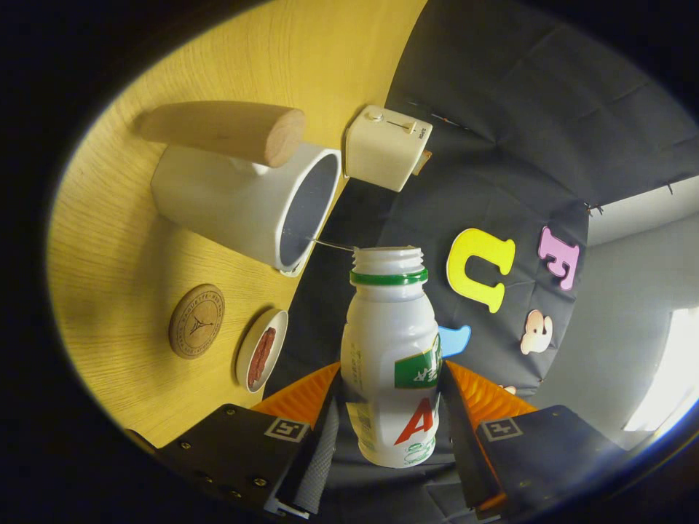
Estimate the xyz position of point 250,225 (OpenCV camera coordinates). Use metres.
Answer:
(-0.052, -0.021, 0.115)

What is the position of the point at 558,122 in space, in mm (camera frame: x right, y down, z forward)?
(813, -711, 523)

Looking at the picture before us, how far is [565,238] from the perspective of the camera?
90.9cm

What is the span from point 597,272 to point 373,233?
2688 mm

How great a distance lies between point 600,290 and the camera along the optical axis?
143.2 centimetres

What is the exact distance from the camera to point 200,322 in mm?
224

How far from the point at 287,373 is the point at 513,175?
56.72 inches

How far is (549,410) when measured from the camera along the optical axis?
50 millimetres

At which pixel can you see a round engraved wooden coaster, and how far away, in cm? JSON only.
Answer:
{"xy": [196, 321], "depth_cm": 21.6}

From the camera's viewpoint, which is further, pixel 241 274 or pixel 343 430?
pixel 343 430

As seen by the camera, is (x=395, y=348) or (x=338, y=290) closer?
(x=395, y=348)

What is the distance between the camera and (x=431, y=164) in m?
0.901

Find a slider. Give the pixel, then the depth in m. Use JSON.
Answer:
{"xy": [384, 149], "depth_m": 0.535}

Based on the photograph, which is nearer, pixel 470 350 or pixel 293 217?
pixel 293 217

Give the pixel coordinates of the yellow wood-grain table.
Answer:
(122, 240)

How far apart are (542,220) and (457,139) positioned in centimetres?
64.9

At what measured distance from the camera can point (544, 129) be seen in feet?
2.031

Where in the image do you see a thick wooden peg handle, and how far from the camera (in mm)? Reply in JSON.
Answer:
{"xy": [242, 130], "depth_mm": 58}

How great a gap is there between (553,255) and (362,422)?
4.261 feet

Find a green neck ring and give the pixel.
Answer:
[390, 279]

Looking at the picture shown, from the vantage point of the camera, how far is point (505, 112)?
25.80 inches

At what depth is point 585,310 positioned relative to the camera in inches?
60.46
